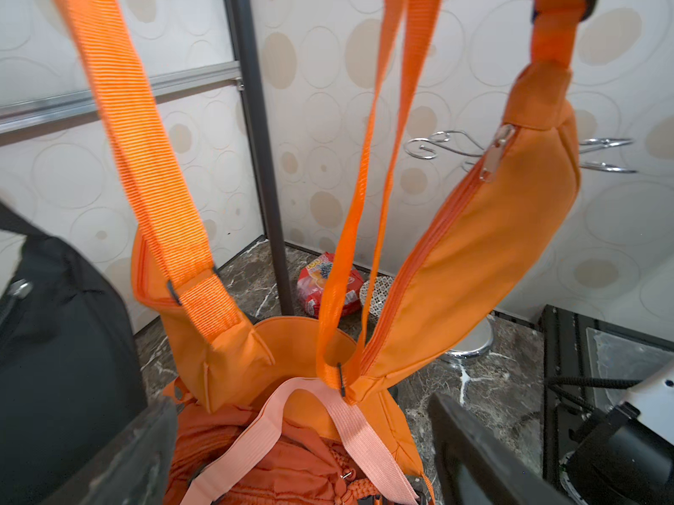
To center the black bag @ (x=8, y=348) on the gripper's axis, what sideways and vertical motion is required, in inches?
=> left 7.4 in and down 1.9 in
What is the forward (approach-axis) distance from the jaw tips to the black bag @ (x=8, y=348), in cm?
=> 7.5 cm
